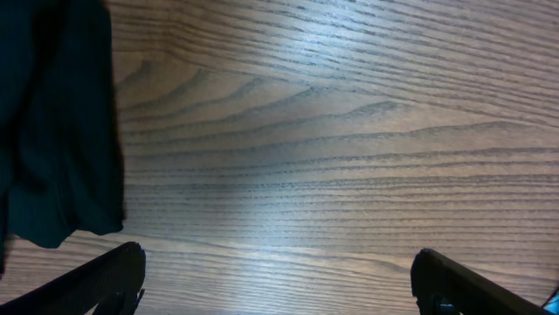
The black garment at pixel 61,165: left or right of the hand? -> Left
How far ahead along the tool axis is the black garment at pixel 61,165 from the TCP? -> Approximately 6.2 centimeters
